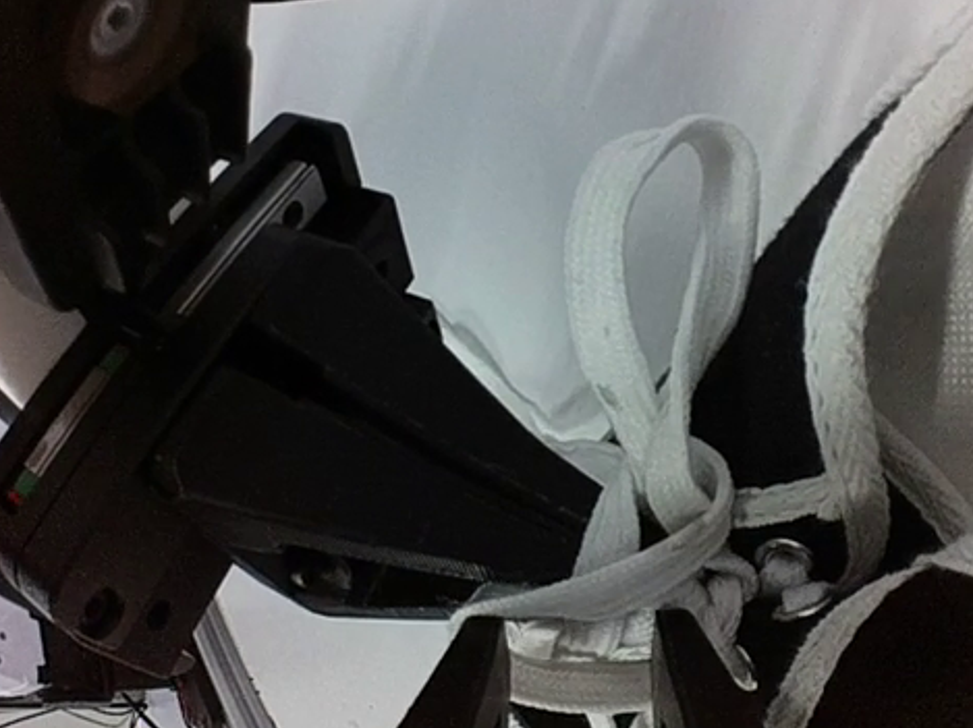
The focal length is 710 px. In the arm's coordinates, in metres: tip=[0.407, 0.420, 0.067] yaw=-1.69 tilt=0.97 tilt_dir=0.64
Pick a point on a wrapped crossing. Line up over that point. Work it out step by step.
Wrapped crossing: pixel (716, 552)
Where the gripper would land: (580, 643)
Error right in the picture ≈ 0.016 m
Error up in the picture ≈ 0.014 m
Picture right, in the arm's axes = (cos(yaw), sin(yaw)) = (cos(-1.69), sin(-1.69)) = (-0.119, -0.993)
Picture up, in the arm's axes = (-sin(yaw), cos(yaw)) = (0.993, -0.119)
Move = error right × picture right + error up × picture up = 0.016 × (-0.119, -0.993) + 0.014 × (0.993, -0.119) = (0.012, -0.018) m
New position = tip + move = (0.407, 0.420) + (0.012, -0.018) = (0.419, 0.402) m
Distance to move = √(0.012² + (-0.018)²) = 0.022 m
Lined up already (within 0.02 m)? 0.022 ≥ 0.02, so no
